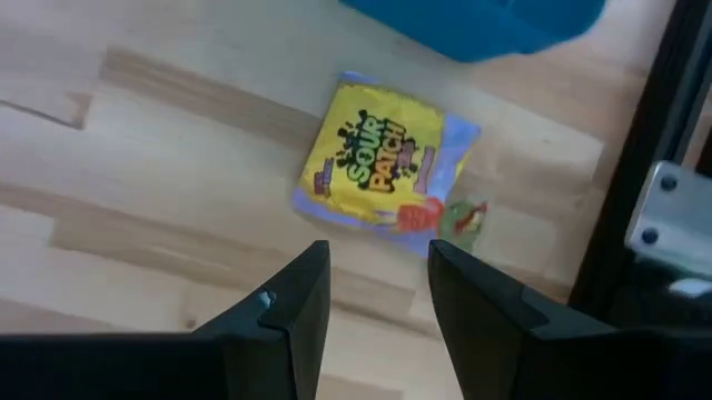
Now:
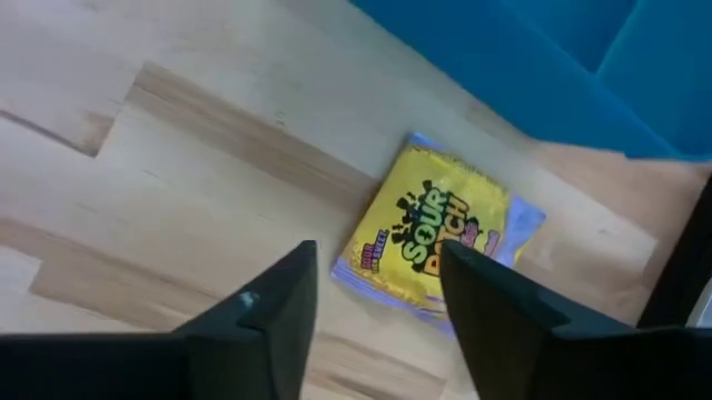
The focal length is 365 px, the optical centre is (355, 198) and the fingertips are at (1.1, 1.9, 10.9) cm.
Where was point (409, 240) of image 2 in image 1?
[352, 163]
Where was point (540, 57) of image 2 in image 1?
out of view
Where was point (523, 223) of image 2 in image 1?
[459, 139]
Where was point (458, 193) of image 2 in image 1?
[394, 119]
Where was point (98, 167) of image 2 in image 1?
[87, 137]
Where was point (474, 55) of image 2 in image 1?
out of view
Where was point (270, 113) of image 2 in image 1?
[221, 73]
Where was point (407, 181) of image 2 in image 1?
[344, 113]
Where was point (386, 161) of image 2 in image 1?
[326, 100]
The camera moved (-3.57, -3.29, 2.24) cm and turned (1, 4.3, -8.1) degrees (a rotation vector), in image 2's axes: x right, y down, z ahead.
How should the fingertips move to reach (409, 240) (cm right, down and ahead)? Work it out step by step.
Match in image 1: (352, 163)
Lens distortion: small
Corrected for the turn = (352, 163) rotated by (-1, -4.3, 8.1) degrees = (329, 167)
Disparity in x = 329 − 409 = -80 px
Pixels from centre = 329 − 355 = -26 px
Depth = (focal length × move right − pixels from centre × move ahead) ÷ disparity = (365 × (-3.57) − (-26) × 2.24) ÷ (-80) = (-1303.05 − (-58.24)) ÷ (-80) = -1244.81 ÷ (-80) = 15.6 cm
Right of the camera = (x − centre x) × depth ÷ focal length = (409 − 355) × 15.6 ÷ 365 = 2.3 cm
Down from the camera = (y − centre y) × depth ÷ focal length = (240 − 198) × 15.6 ÷ 365 = 1.8 cm
Offset = (right, down, depth) − fingertips = (2.3, 1.8, 15.6) − (1.1, 1.9, 10.9) = (1.2, -0.1, 4.7) cm
Between the fingers? no
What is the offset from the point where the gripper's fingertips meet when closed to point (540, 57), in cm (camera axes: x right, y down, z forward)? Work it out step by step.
Match in image 1: out of view, so can't triangulate
Depth by eye ≈ 11.1 cm
Right of the camera = (x − centre x) × depth ÷ focal length = (540 − 355) × 11.1 ÷ 365 = 5.6 cm
Down from the camera = (y − centre y) × depth ÷ focal length = (57 − 198) × 11.1 ÷ 365 = -4.3 cm
Offset = (right, down, depth) − fingertips = (5.6, -4.3, 11.1) − (1.1, 1.9, 10.9) = (4.5, -6.2, 0.2) cm
Between the fingers? no
